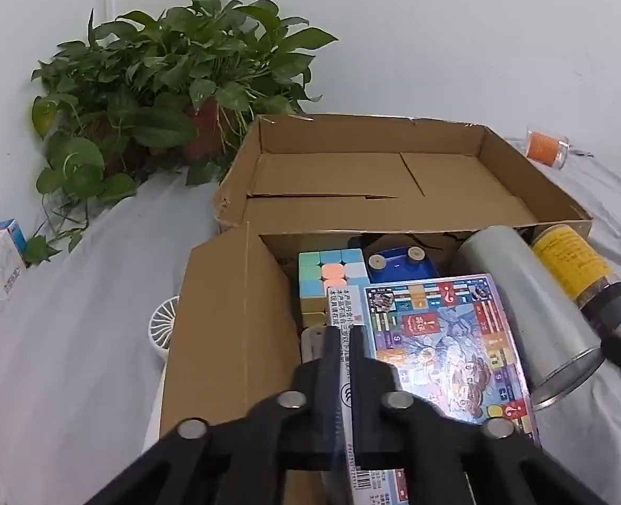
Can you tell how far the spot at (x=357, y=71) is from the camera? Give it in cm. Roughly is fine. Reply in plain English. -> I'd say 58cm.
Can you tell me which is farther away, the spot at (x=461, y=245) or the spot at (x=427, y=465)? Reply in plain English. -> The spot at (x=461, y=245) is further away.
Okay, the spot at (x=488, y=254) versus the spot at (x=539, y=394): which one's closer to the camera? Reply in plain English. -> the spot at (x=539, y=394)
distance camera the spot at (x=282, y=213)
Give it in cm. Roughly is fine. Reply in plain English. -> Approximately 38cm.
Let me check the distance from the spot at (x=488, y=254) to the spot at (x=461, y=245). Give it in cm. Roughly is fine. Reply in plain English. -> roughly 3cm
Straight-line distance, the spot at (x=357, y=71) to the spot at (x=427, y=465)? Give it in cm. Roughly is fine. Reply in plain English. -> Somewhere around 67cm.
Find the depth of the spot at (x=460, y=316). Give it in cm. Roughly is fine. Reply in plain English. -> Looks like 17cm.
